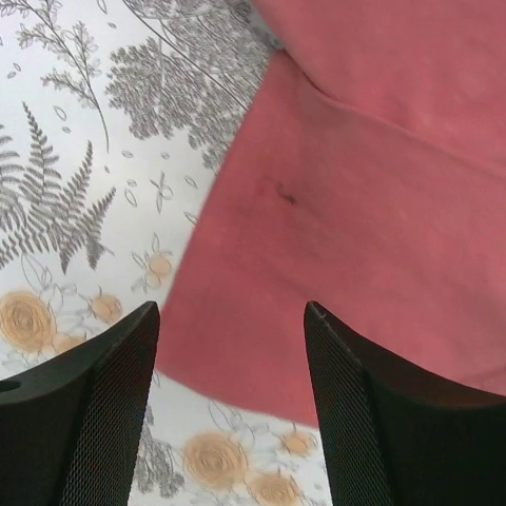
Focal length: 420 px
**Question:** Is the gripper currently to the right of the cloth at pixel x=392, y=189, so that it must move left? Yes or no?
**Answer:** no

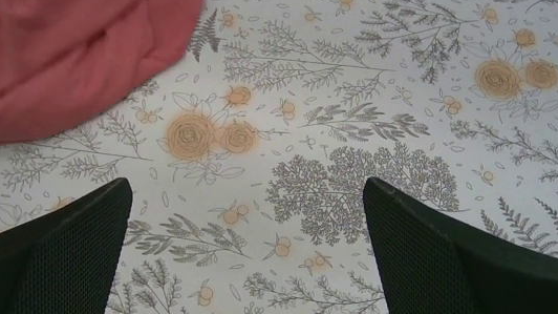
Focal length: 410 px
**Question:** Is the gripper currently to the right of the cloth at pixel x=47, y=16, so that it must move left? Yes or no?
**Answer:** yes

